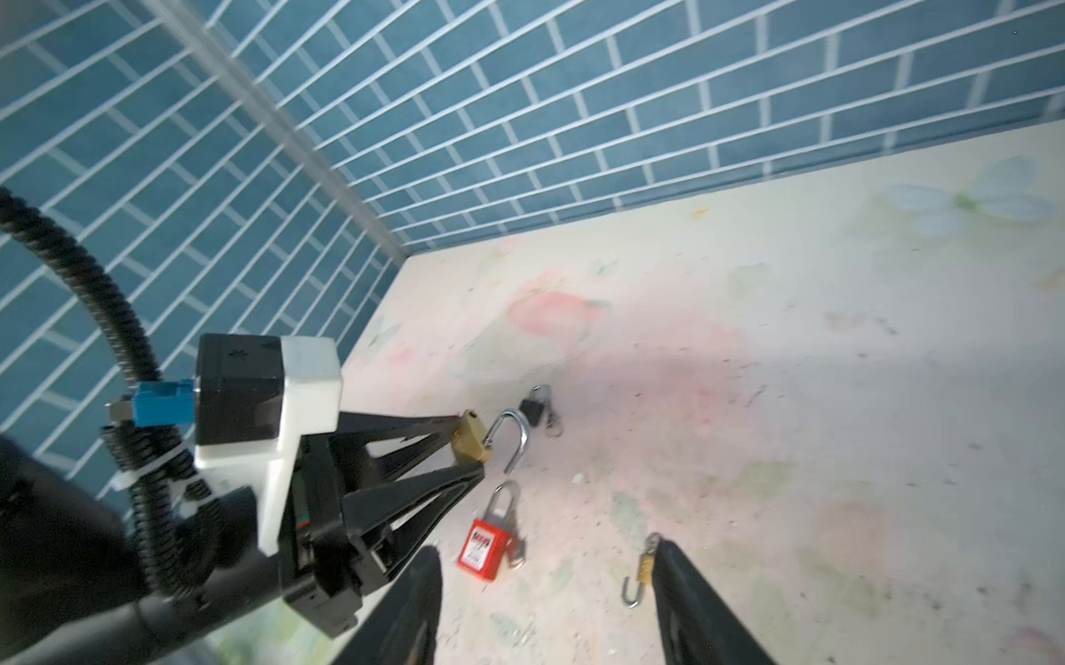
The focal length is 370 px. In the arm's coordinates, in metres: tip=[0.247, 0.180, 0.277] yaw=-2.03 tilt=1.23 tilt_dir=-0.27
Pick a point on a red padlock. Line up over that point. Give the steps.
Red padlock: pixel (483, 545)
Going straight down, the gripper lands at: (707, 648)
Offset right in the picture: about -0.189 m
Offset up in the picture: about 0.085 m
Picture right, in the arm's axes = (cos(yaw), sin(yaw)) = (cos(-2.03), sin(-2.03)) = (-0.443, -0.896)
Picture up, in the arm's axes = (-sin(yaw), cos(yaw)) = (0.896, -0.443)
Move = offset right * picture right + offset up * picture up = -0.189 * (-0.443, -0.896) + 0.085 * (0.896, -0.443) = (0.160, 0.132) m
Goal = tip + move = (0.247, 0.180) + (0.160, 0.132) = (0.407, 0.312) m
Distance to move = sqrt(0.160^2 + 0.132^2) = 0.207 m
Lined up before moving (within 0.02 m)? 0.207 >= 0.02, so no
